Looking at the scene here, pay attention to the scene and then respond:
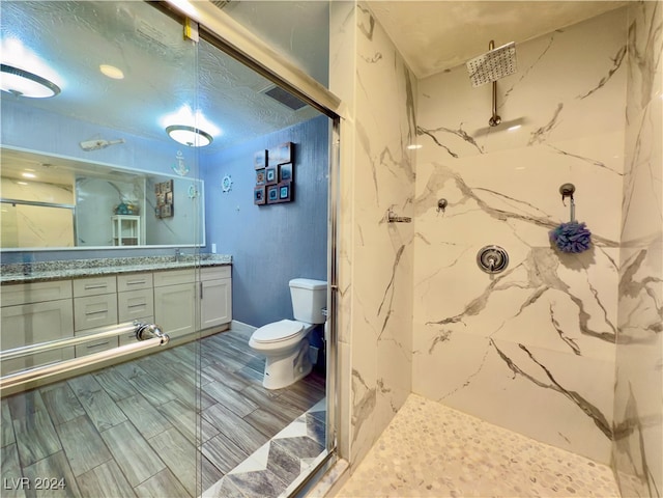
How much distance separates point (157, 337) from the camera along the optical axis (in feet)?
3.15

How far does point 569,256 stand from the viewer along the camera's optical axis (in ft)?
4.57

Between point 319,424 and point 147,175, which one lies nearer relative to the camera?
point 319,424

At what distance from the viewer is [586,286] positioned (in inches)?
53.3

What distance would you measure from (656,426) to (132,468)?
224 cm

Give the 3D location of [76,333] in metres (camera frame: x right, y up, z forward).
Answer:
(-1.77, -0.59, 1.75)

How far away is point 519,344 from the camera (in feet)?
4.99

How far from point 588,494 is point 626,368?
0.61 m

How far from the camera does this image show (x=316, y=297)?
2180 mm

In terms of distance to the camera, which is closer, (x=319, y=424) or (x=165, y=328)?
(x=319, y=424)

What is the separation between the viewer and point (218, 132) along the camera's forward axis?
2.63 metres

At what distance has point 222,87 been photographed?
191 cm

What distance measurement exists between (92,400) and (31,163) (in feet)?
5.45

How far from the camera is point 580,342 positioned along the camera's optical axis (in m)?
1.37

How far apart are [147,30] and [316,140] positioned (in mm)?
1309

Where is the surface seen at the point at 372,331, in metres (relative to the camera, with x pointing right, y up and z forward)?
(0.23, -0.46, 1.41)

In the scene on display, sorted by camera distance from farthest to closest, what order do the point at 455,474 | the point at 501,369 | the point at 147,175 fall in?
1. the point at 147,175
2. the point at 501,369
3. the point at 455,474

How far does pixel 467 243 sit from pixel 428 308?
534 mm

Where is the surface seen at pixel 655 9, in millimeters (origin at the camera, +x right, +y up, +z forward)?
(1288, 950, 1006)

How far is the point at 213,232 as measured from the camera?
128 inches

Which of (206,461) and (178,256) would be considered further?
(178,256)

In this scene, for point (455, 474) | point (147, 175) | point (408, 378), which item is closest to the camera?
point (455, 474)

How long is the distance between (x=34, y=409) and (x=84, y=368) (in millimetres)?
331
